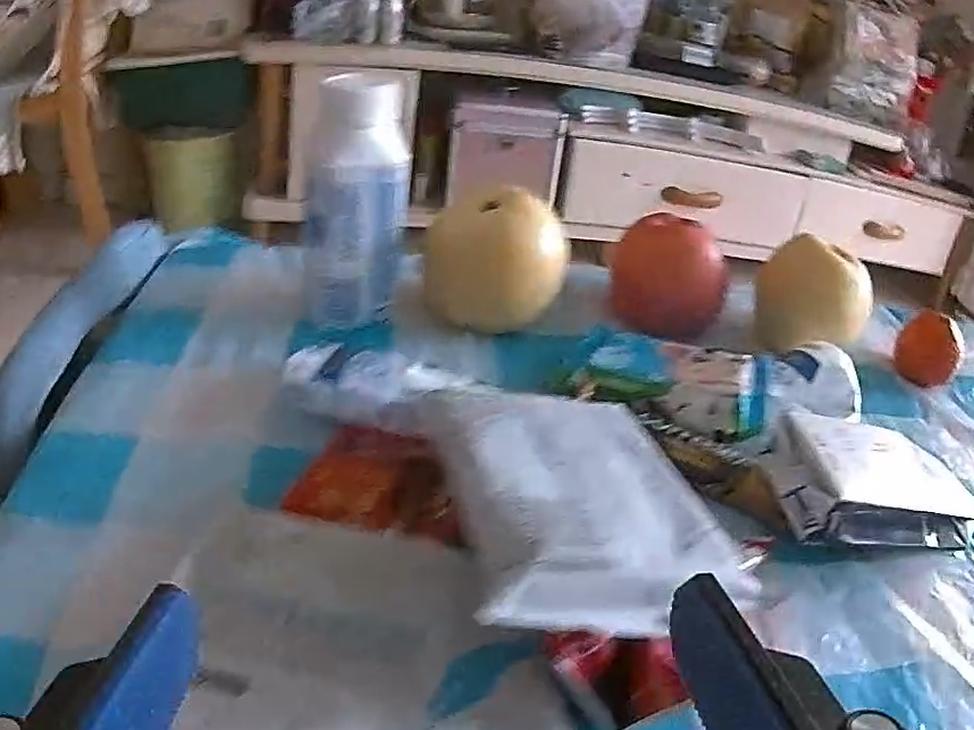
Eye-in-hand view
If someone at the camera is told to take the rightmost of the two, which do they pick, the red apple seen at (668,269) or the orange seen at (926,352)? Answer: the orange
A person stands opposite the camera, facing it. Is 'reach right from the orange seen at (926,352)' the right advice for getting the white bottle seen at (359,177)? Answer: yes
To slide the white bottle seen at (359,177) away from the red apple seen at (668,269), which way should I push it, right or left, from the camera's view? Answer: left
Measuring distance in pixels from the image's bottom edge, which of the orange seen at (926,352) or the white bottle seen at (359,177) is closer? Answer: the orange
